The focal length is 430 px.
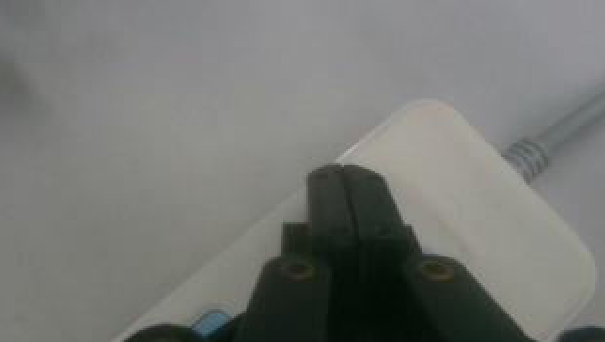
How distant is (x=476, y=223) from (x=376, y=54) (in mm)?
75

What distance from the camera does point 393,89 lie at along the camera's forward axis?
0.155m

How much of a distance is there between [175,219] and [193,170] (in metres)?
0.017

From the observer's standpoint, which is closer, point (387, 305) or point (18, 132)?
point (387, 305)

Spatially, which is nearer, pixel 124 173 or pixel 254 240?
pixel 254 240

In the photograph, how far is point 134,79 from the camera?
6.00 inches

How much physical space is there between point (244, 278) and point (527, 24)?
14.2 centimetres

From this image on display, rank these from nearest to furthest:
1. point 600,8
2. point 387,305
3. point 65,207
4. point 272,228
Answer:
point 387,305 < point 272,228 < point 65,207 < point 600,8

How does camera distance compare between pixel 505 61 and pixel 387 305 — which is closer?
pixel 387 305

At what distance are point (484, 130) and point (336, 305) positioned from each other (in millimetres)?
102

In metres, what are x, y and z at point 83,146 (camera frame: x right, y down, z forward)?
(-0.075, -0.008, 0.146)

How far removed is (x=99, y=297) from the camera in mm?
135

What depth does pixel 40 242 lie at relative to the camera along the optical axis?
5.43 inches

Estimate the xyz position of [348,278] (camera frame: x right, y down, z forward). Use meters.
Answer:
(0.008, 0.019, 0.078)

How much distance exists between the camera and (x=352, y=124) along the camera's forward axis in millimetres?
151

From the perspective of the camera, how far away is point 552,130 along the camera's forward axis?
14.5 centimetres

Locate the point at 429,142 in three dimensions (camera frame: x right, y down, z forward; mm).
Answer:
(36, -8, 120)

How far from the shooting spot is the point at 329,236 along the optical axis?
78 millimetres

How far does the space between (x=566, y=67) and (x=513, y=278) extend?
3.67 inches

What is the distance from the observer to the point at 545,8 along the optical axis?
165 mm

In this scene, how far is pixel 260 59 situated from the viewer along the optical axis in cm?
15.6

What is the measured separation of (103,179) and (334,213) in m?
0.095

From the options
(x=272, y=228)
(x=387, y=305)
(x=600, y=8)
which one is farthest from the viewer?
(x=600, y=8)
